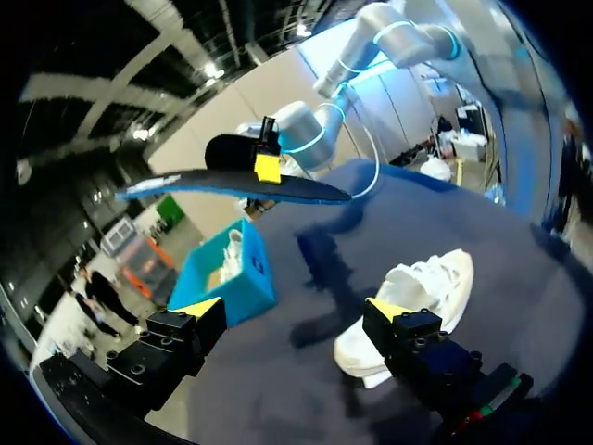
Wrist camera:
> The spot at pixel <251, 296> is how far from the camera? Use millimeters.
~459mm
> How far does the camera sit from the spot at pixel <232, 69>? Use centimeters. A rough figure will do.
~472cm
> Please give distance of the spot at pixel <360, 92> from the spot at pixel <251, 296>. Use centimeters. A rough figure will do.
~242cm
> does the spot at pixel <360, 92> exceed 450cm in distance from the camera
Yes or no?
No
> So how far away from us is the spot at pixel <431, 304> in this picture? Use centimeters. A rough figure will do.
~20cm
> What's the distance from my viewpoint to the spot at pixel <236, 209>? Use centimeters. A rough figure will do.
~187cm
